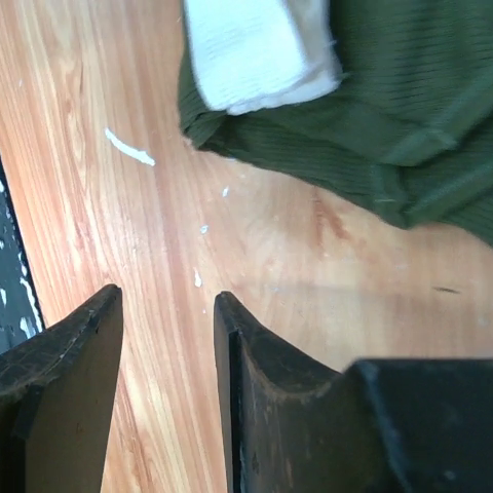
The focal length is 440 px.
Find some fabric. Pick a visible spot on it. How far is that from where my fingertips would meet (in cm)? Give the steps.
Where the fingertips would meet: pixel (167, 297), depth ~ 14.9 cm
Fabric: pixel (266, 66), depth ~ 12.2 cm
Ahead = object depth - fingertip depth = 12.2 - 14.9 = -2.7 cm
Right of the fingertips ~ 2.9 cm
Down from the fingertips ~ -6.7 cm
Total distance = sqrt(ahead**2 + right**2 + down**2) = sqrt((-2.7)**2 + 2.9**2 + (-6.7)**2) = 7.8 cm
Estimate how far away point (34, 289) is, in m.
0.301
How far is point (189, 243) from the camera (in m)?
0.207
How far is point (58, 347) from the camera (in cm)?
9.4
